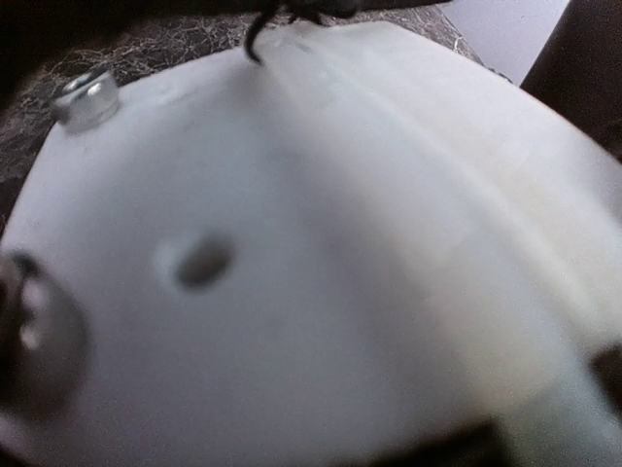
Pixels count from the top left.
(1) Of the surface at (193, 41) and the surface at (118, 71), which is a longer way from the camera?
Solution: The surface at (193, 41)
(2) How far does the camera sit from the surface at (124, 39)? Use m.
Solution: 0.12 m
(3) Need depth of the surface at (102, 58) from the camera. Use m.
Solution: 0.11 m
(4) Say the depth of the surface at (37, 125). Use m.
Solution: 0.09 m
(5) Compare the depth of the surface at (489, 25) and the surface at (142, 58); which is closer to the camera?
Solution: The surface at (142, 58)
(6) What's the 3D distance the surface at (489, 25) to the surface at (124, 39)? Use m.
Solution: 0.60 m
